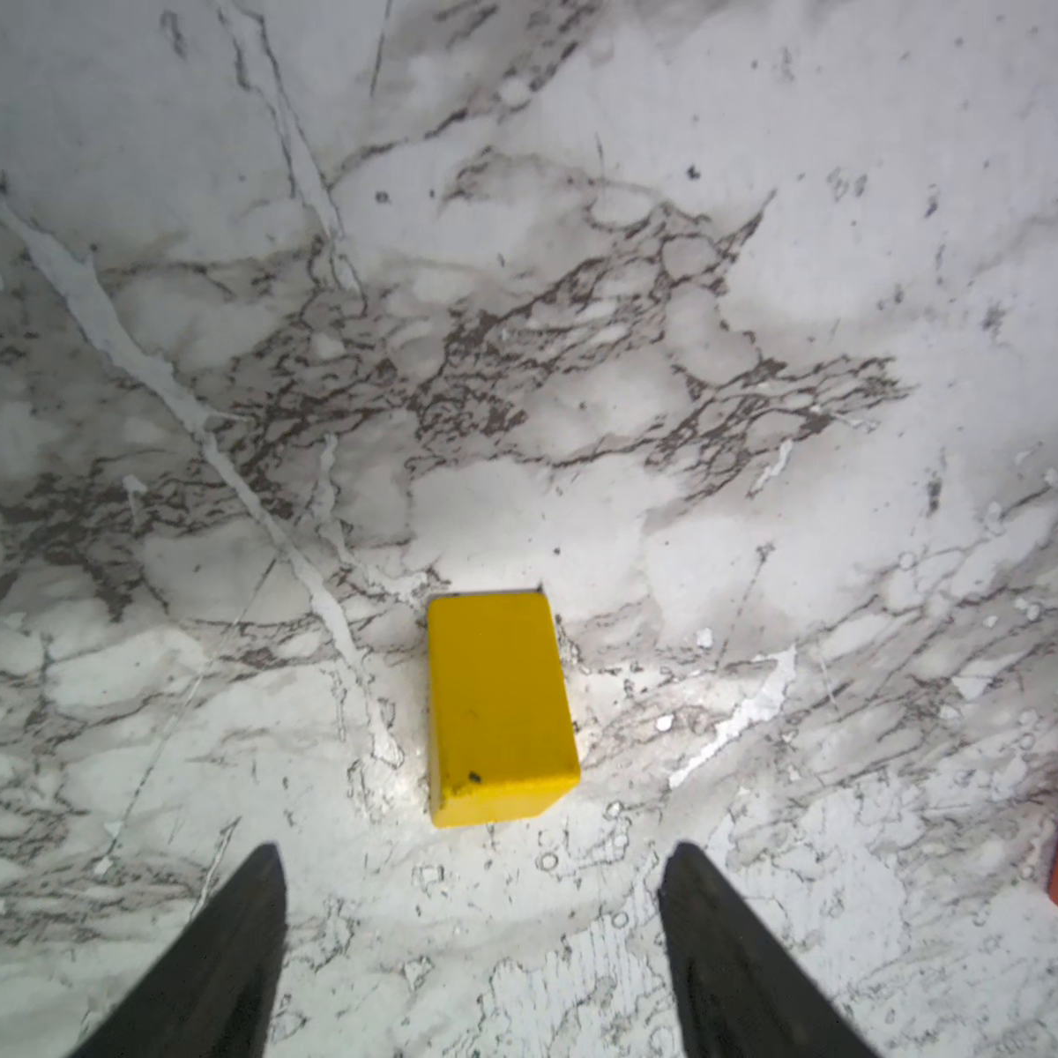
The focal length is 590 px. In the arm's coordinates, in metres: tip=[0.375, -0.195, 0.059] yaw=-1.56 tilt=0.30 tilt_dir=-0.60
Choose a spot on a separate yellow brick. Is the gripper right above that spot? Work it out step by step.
Separate yellow brick: at (497, 706)
Spot straight below the gripper: (441, 782)
Gap right in the image ≈ 0.013 m
Gap up in the image ≈ 0.011 m
Image right, in the arm's axes = (cos(yaw), sin(yaw)) = (cos(-1.56), sin(-1.56)) = (0.011, -1.000)
Image up, in the arm's axes = (-sin(yaw), cos(yaw)) = (1.000, 0.011)
Move = gap right · image right + gap up · image up = 0.013 · (0.011, -1.000) + 0.011 · (1.000, 0.011) = (0.011, -0.013) m
Goal = tip + move = (0.375, -0.195) + (0.011, -0.013) = (0.386, -0.208) m
Length of the move = √(0.011² + (-0.013)²) = 0.017 m
Lined up (within 0.02 m)? 0.017 < 0.02, so yes
